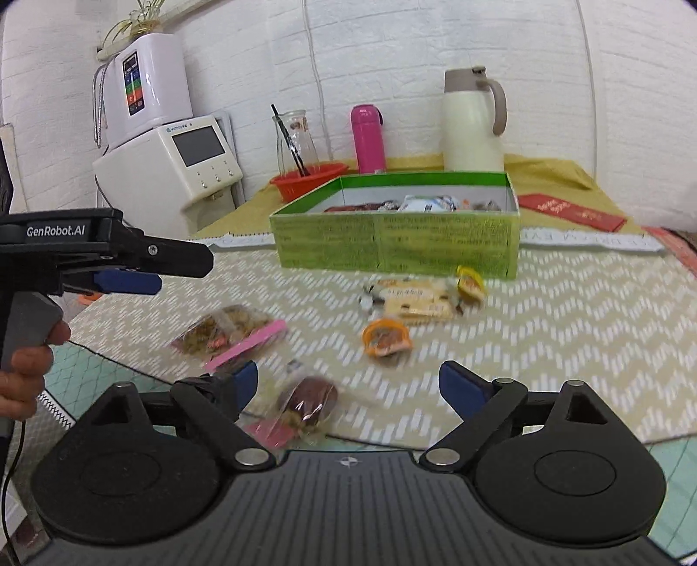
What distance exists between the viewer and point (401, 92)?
0.658 meters

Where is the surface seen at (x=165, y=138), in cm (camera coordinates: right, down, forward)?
(-45.1, -35.4, 64.7)

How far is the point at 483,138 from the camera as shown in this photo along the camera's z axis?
21.63 inches

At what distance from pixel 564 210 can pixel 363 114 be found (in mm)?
451

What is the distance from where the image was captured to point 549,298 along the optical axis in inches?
10.27

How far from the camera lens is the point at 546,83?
52.7 centimetres

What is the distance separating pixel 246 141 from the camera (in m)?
0.843

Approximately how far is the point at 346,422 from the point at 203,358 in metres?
0.149

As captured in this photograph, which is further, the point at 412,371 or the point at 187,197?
the point at 187,197

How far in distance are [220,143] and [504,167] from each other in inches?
29.39

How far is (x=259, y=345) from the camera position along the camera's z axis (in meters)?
0.266

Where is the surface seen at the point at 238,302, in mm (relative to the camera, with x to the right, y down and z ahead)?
(-123, 21, 346)

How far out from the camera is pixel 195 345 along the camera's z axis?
263 millimetres

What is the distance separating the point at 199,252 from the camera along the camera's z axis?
0.158m

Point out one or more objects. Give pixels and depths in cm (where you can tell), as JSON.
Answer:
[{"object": "green box", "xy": [392, 244], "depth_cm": 33.0}, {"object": "small orange packet", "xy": [385, 338], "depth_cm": 24.0}, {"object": "yellow sweet", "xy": [470, 281], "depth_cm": 28.1}, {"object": "beige bar packet", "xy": [414, 297], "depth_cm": 27.9}, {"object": "clear wrapper", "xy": [307, 402]}, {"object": "pink-edged clear bag", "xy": [226, 333]}]

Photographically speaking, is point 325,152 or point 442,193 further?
point 325,152

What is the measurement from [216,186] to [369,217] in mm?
615

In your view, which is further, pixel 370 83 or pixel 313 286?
pixel 370 83
